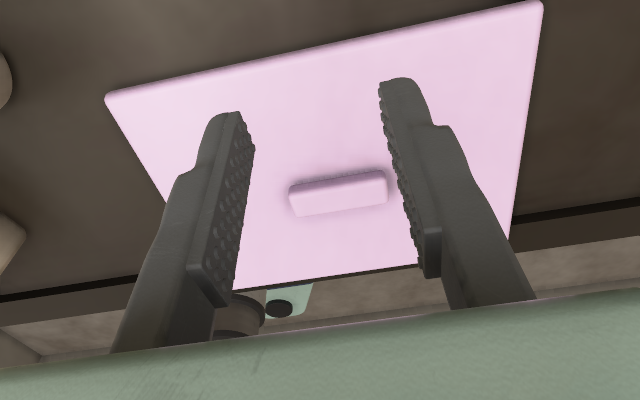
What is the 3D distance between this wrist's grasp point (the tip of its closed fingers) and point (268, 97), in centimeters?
11.1

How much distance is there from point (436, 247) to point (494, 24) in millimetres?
186

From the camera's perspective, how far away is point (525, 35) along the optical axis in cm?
21.3

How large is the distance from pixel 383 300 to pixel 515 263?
1805 mm

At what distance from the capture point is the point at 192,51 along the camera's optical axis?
227 millimetres

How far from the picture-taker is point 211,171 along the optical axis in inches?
3.84

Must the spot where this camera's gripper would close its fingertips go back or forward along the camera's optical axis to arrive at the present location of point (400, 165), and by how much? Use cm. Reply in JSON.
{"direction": "back", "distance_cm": 4.2}

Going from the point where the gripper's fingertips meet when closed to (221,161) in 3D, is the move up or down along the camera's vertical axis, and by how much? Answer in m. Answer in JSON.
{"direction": "down", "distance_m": 0.024}

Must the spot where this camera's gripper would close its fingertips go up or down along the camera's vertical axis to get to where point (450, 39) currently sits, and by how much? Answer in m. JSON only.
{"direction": "up", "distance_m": 0.055}

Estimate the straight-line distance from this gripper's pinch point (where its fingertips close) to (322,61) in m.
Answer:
0.101

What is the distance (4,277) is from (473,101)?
44.2cm

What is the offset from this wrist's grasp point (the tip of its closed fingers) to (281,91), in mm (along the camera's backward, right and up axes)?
(-101, -21, 31)

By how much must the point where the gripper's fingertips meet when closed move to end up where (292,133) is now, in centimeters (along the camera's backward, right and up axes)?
(-12.0, -1.5, 0.9)

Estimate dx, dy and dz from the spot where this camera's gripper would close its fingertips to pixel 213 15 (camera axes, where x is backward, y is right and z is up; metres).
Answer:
(-0.083, -0.057, 0.068)

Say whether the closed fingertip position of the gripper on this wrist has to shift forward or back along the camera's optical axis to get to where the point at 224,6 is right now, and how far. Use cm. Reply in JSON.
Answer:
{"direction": "forward", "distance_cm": 8.0}

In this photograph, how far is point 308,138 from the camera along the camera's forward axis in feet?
0.830

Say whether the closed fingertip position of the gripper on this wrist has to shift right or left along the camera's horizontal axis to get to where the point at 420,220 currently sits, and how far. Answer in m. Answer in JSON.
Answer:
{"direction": "right", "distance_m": 0.021}

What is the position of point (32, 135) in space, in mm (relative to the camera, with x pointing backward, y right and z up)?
(-263, -197, 44)

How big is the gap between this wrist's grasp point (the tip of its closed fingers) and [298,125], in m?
0.118

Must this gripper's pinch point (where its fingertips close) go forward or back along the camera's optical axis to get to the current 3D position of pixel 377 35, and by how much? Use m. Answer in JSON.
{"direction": "forward", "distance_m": 0.085}
